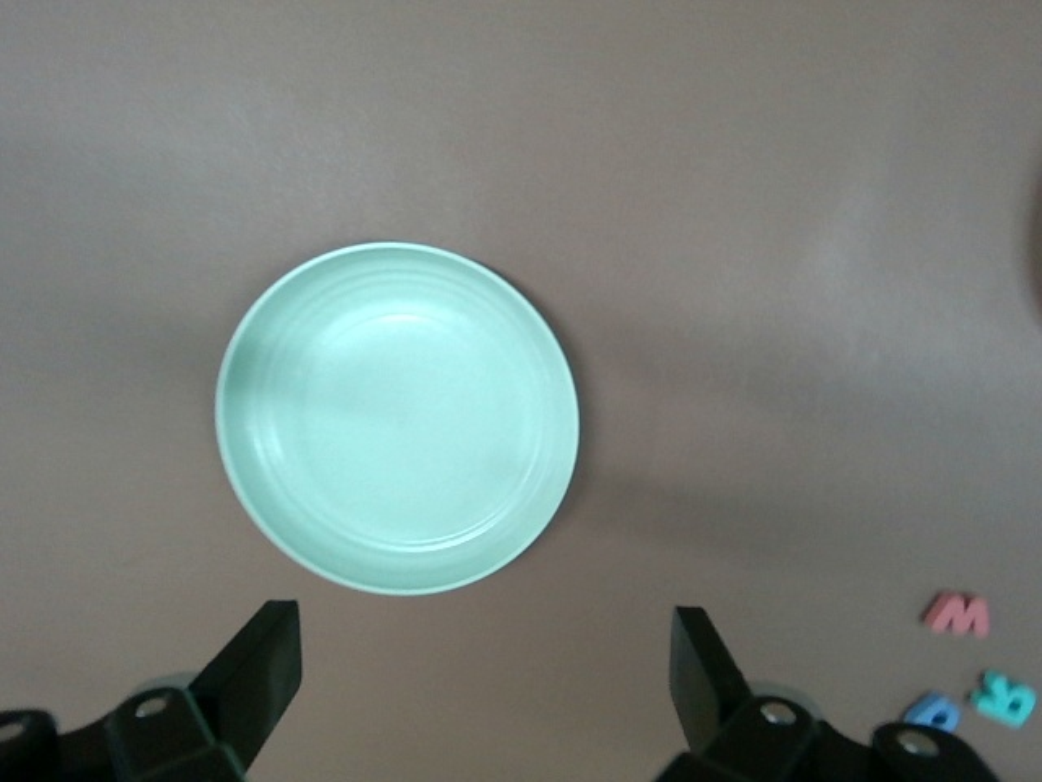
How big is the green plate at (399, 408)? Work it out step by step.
True span ~ 19.9 cm
Edge pixels: (217, 418), (577, 418)
Apparent span = 577 - 217 = 360 px
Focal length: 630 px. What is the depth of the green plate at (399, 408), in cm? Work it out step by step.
Depth = focal length * true span / apparent span = 630 * 19.9 / 360 = 34.8 cm
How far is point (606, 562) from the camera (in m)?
0.393
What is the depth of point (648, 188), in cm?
34.7
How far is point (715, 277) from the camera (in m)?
0.357
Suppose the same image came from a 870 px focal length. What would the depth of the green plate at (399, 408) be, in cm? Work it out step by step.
Depth = focal length * true span / apparent span = 870 * 19.9 / 360 = 48.1 cm
